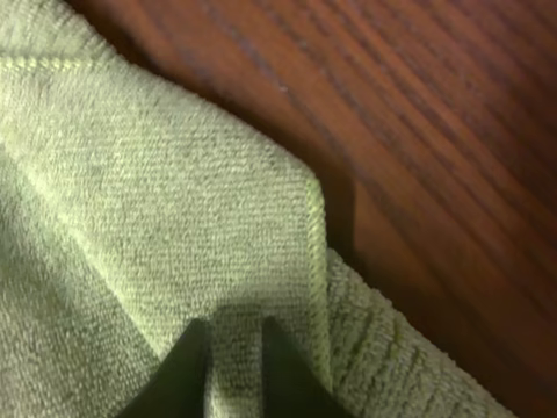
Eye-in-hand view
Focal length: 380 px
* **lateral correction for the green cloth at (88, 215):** Left.
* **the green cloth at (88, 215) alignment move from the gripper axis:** 3.6 cm left / 2.9 cm up.
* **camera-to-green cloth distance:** 9.7 cm.
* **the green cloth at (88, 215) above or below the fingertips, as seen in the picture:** Above.
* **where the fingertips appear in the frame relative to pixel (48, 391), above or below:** Above.
